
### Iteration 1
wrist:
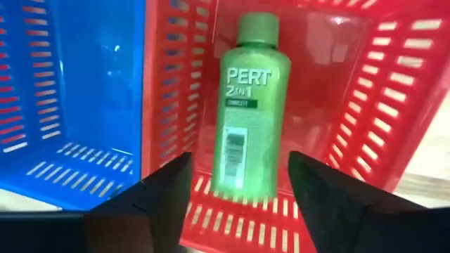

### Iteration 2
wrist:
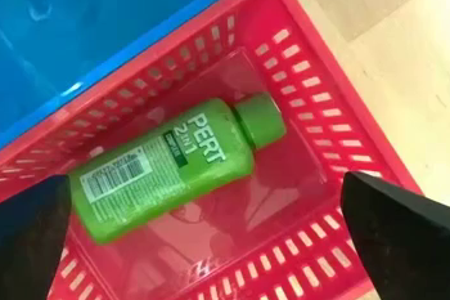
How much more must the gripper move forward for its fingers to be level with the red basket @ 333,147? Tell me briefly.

6.8cm from the fingertips.

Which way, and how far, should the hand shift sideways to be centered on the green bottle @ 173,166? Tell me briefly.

About 1.2cm left, I think.

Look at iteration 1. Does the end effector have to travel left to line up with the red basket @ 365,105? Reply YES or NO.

NO

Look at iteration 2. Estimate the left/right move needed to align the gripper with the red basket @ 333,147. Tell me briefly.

It comes to 5.6cm right.

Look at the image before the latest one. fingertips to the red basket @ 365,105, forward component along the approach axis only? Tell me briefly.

2.0cm or so.

